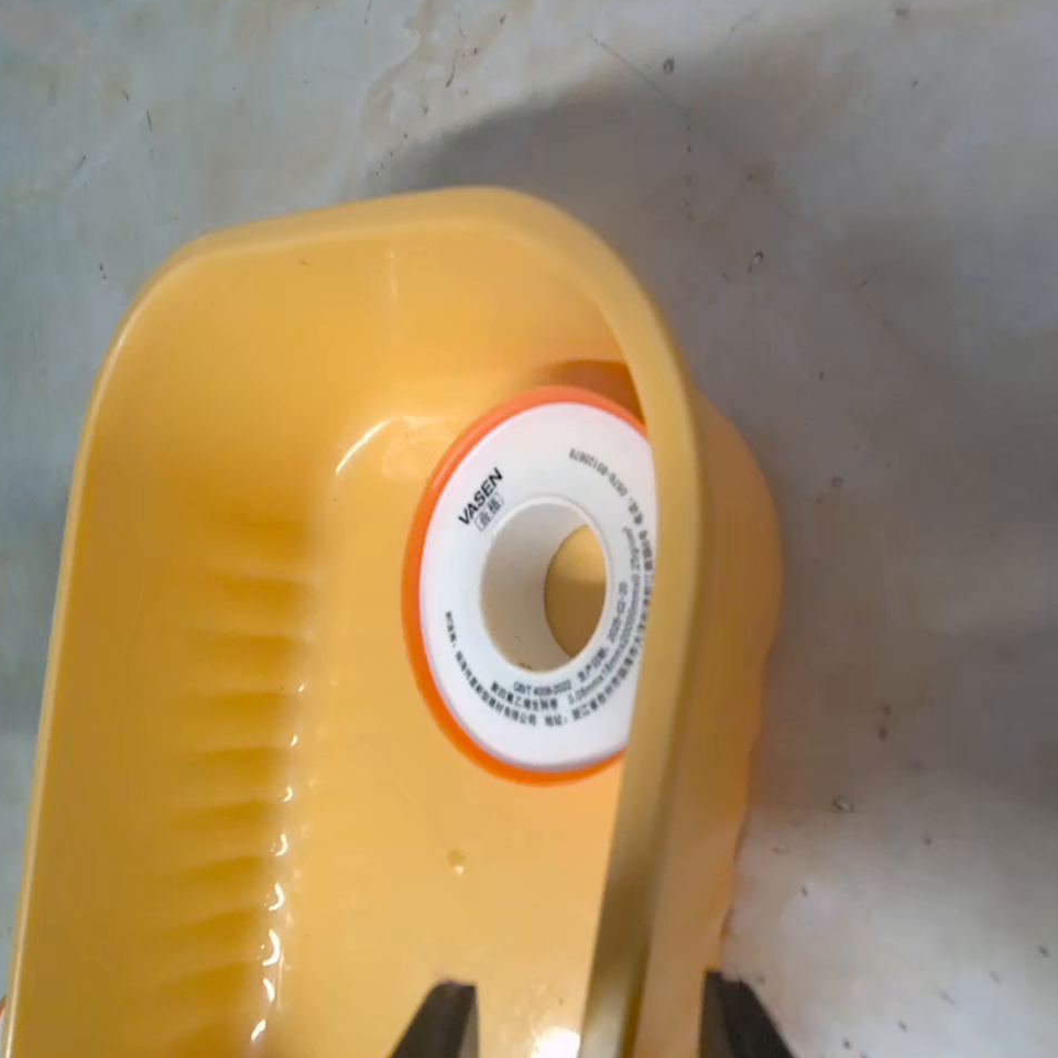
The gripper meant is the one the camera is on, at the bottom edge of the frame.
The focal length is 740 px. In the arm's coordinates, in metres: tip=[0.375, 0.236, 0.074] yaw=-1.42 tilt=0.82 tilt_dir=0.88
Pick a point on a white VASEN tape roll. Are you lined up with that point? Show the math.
White VASEN tape roll: at (549, 469)
Going straight down, the gripper lands at: (740, 914)
Offset right in the image ≈ -0.021 m
Offset up in the image ≈ 0.078 m
Image right, in the arm's axes = (cos(yaw), sin(yaw)) = (cos(-1.42), sin(-1.42)) = (0.150, -0.989)
Image up, in the arm's axes = (-sin(yaw), cos(yaw)) = (0.989, 0.150)
Move = offset right * image right + offset up * image up = -0.021 * (0.150, -0.989) + 0.078 * (0.989, 0.150) = (0.074, 0.032) m
New position = tip + move = (0.375, 0.236) + (0.074, 0.032) = (0.449, 0.268) m
Distance to move = sqrt(0.074^2 + 0.032^2) = 0.081 m
Lined up (within 0.02 m)? 0.081 >= 0.02, so no
